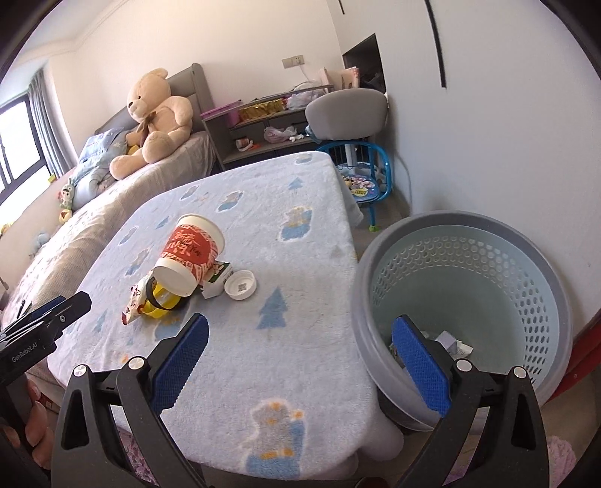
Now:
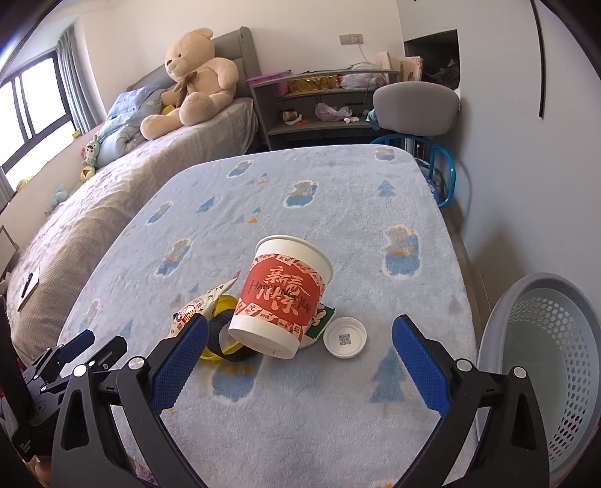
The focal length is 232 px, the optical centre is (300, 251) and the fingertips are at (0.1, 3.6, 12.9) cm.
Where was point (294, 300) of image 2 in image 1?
[187, 247]
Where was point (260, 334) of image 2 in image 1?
[164, 265]
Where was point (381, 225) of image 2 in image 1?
[283, 209]
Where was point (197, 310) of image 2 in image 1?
[144, 280]
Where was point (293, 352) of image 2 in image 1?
[192, 284]
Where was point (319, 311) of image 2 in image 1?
[219, 265]
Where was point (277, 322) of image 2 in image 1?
[175, 258]
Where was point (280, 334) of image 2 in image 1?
[176, 265]
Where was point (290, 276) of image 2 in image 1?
[186, 234]
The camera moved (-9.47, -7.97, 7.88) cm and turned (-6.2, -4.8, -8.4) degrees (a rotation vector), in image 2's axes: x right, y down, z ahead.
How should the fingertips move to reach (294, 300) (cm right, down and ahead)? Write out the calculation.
In image 1: (187, 247)
Lens distortion: small
With the camera's turn undone = (187, 247) rotated by (6.2, 4.8, 8.4) degrees = (213, 208)
Shift in y = 208 - 300 = -92 px
Pixels from centre = 208 - 251 = -43 px
Depth = (focal length · move down - pixels from centre · move ahead) / shift = (232 · (-7.97) - (-43) · 7.88) / (-92) = (-1849.04 - (-338.84)) / (-92) = -1510.2 / (-92) = 16.4 cm
Right of the camera = (x - centre x) · depth / focal length = (294 - 300) · 16.4 / 232 = -0.4 cm
Down from the camera = (y - centre y) · depth / focal length = (300 - 251) · 16.4 / 232 = 3.5 cm
From the fingertips = (right, down, depth) - fingertips = (-0.4, 3.5, 16.4) - (0.1, 3.6, 12.9) = (-0.5, -0.1, 3.5) cm
Between the fingers? no
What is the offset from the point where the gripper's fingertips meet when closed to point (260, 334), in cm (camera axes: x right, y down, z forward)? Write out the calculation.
In image 1: (164, 265)
Lens distortion: large, but it has little effect on this depth
With the camera's turn undone = (164, 265) rotated by (6.2, 4.8, 8.4) degrees = (190, 222)
Shift in y = 222 - 334 = -112 px
Pixels from centre = 222 - 251 = -29 px
Depth = (focal length · move down - pixels from centre · move ahead) / shift = (232 · (-7.97) - (-29) · 7.88) / (-112) = (-1849.04 - (-228.52)) / (-112) = -1620.52 / (-112) = 14.5 cm
Right of the camera ≈ -2.7 cm
Down from the camera ≈ 5.5 cm
From the fingertips = (right, down, depth) - fingertips = (-2.7, 5.5, 14.5) - (0.1, 3.6, 12.9) = (-2.8, 1.9, 1.6) cm
Between the fingers? no
